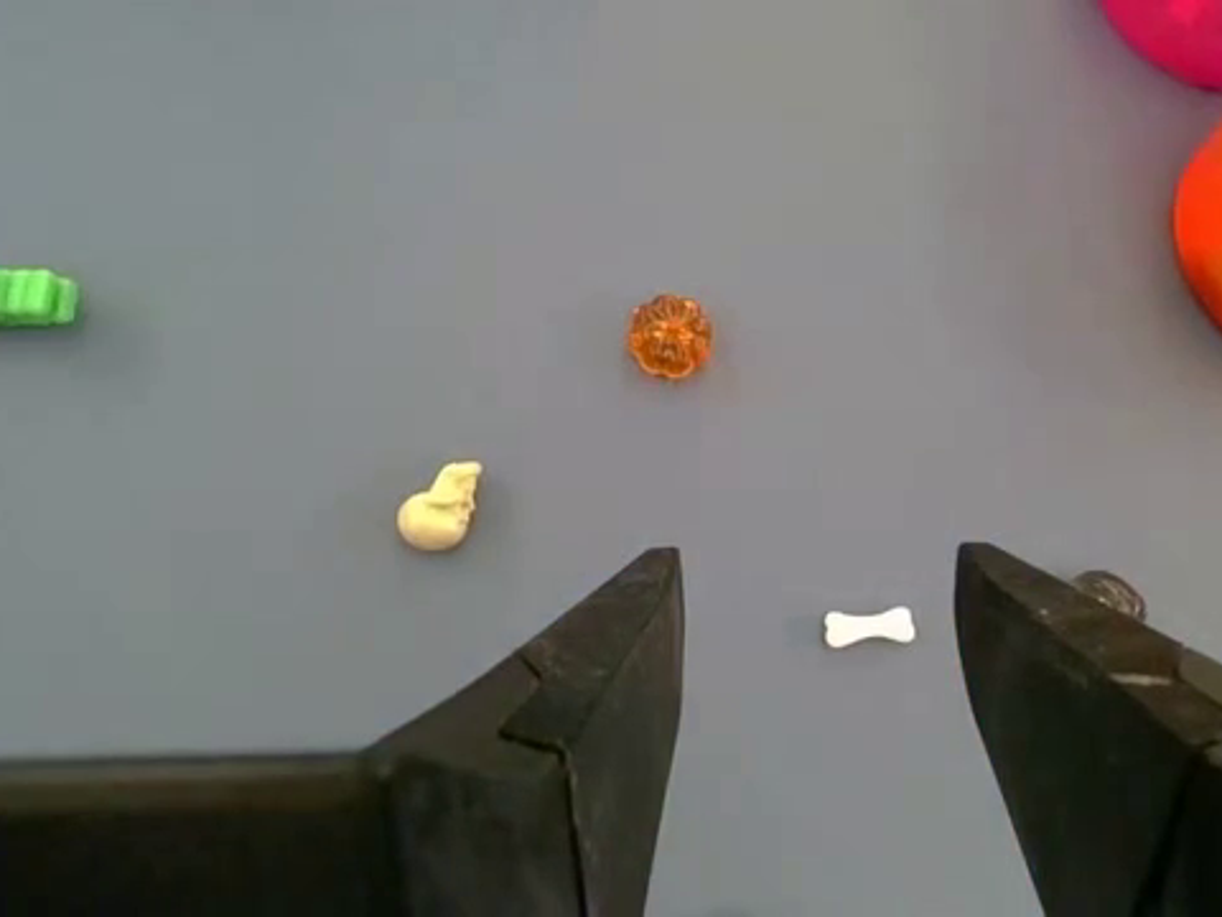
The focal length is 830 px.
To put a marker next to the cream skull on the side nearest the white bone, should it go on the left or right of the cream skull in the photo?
right
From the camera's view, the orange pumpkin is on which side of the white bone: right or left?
left
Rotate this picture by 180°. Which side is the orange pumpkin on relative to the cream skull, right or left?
left
